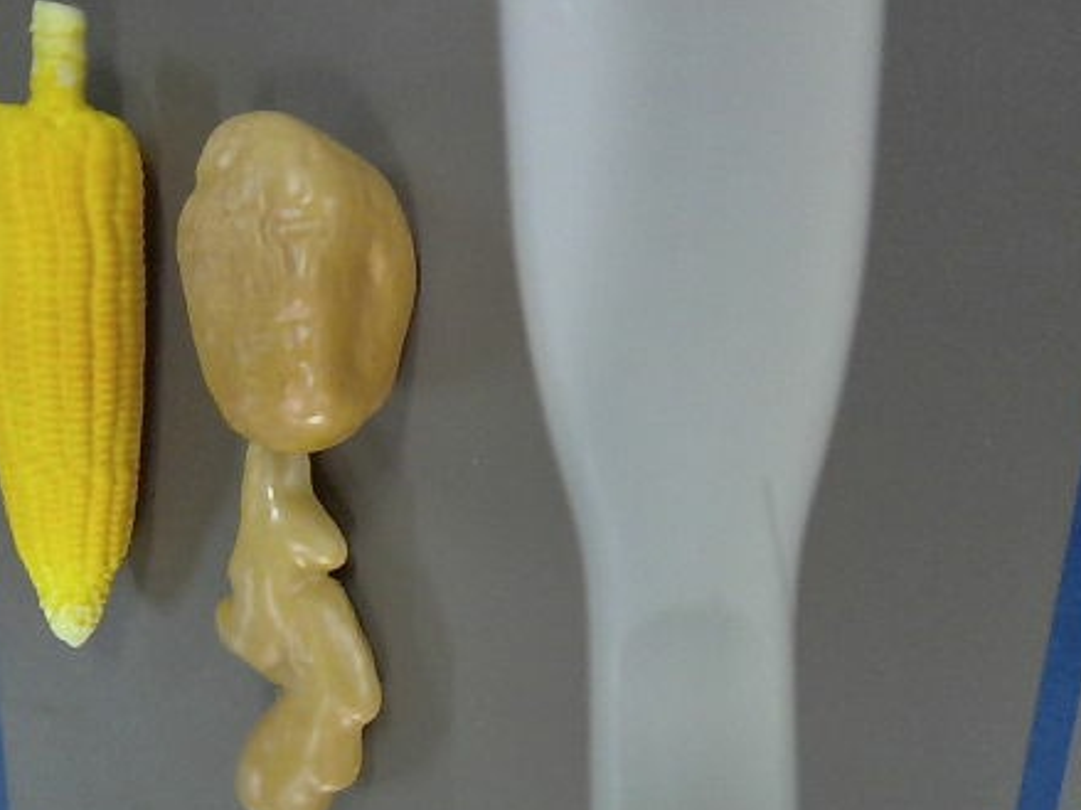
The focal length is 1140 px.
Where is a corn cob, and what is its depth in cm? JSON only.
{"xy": [55, 166], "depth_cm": 34.0}
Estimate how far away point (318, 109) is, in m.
0.344
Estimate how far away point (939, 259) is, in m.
0.285
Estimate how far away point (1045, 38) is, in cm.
26.5
